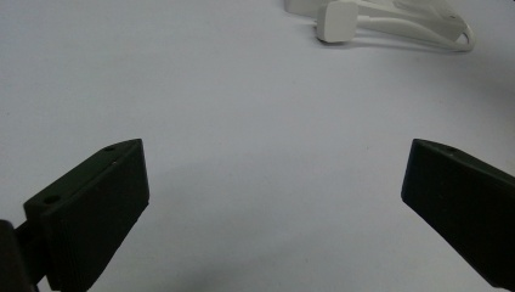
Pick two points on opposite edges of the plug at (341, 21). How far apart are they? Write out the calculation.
Physical size: about 4.0 cm
Endpoints: (316, 21), (356, 21)
Apparent size = 356 - 316 = 40 px
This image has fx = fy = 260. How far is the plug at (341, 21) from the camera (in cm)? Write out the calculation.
Distance from the camera = focal length * physical size / apparent size = 260 * 4.0 / 40 = 26.0 cm
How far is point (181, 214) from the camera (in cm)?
14.5
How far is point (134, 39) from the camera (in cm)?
22.0
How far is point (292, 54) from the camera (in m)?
0.245
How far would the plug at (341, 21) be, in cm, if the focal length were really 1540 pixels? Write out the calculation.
Distance from the camera = focal length * physical size / apparent size = 1540 * 4.0 / 40 = 154.0 cm
